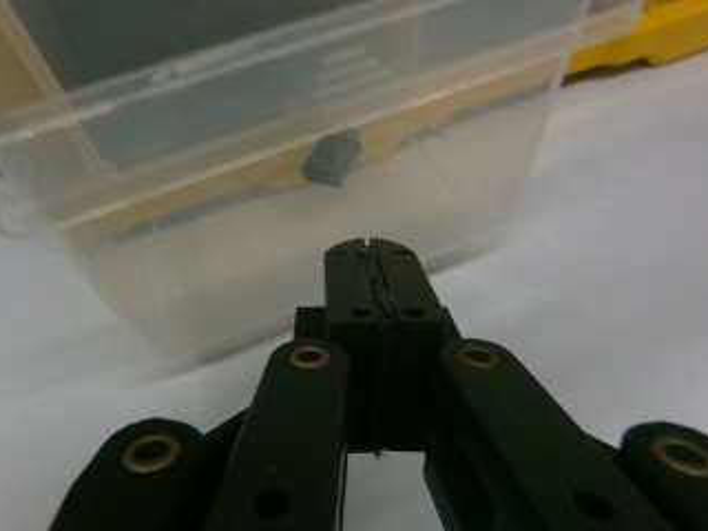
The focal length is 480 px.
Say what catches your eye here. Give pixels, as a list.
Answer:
- drawer [240, 209]

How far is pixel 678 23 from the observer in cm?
22.0

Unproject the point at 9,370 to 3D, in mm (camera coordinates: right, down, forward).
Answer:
(-117, 36, 154)

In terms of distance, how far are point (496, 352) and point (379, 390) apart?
0.020 m

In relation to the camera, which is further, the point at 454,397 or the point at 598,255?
the point at 598,255

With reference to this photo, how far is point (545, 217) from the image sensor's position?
7.22 inches

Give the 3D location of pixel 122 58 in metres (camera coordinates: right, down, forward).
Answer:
(-0.075, -0.067, 0.149)

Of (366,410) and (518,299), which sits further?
(518,299)

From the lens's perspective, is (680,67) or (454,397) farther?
(680,67)

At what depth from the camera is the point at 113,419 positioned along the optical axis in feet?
0.467

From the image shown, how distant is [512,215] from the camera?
0.597 ft

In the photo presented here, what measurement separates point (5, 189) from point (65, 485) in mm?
98

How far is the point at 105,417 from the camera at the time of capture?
0.143 metres

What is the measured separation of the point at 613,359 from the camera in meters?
0.148

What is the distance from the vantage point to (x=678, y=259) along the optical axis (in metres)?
0.169

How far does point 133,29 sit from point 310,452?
14.5 cm

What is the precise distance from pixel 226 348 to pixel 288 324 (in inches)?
0.86

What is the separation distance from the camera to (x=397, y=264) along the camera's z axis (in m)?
0.095
